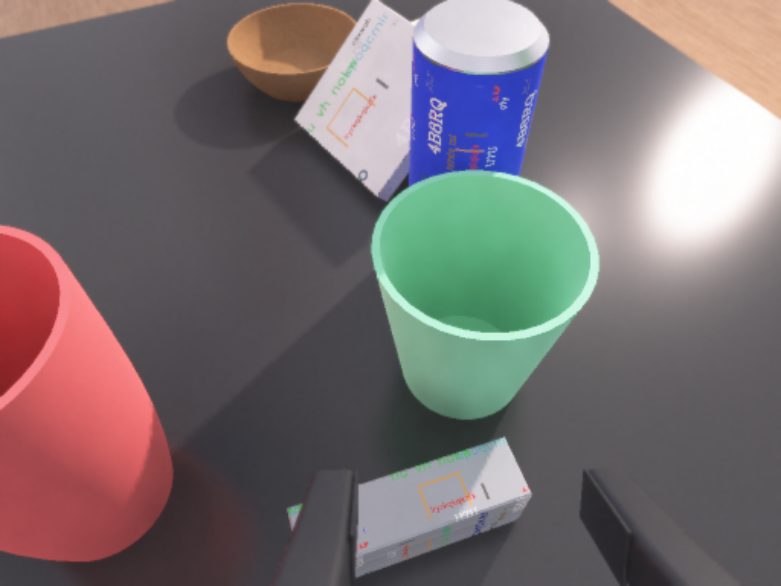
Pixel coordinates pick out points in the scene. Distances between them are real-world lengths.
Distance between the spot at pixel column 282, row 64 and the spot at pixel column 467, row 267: 25.9 centimeters
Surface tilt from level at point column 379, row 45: 42°
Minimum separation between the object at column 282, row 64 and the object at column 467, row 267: 18.7 centimeters
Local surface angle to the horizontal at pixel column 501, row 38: 0°
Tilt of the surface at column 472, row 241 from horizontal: 81°
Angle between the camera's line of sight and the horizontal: 53°
